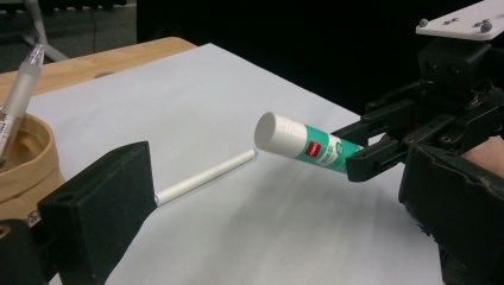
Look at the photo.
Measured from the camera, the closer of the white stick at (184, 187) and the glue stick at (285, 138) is the glue stick.
